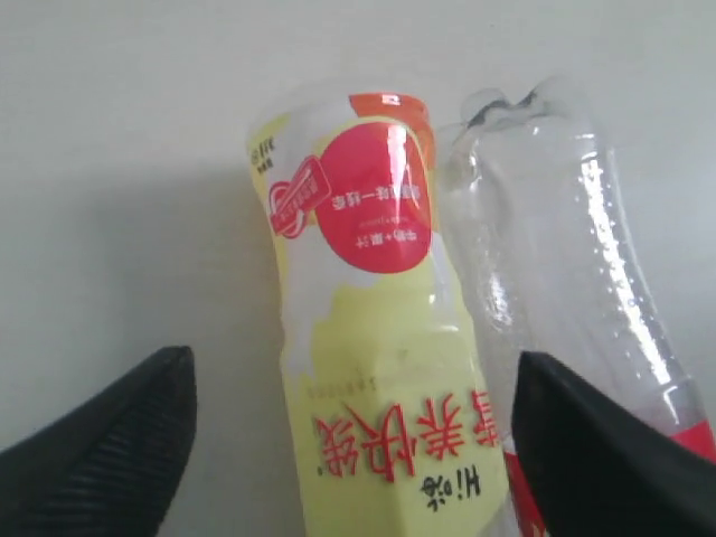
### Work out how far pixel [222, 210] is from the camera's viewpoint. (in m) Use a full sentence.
The distance between the lens and pixel [222, 210] is 0.210 m.

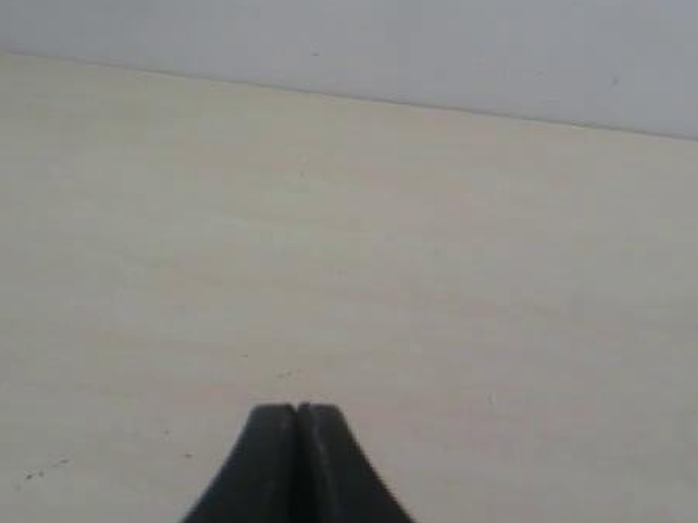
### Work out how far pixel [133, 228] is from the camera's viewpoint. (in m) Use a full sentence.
The distance between the lens and pixel [133, 228] is 0.471 m.

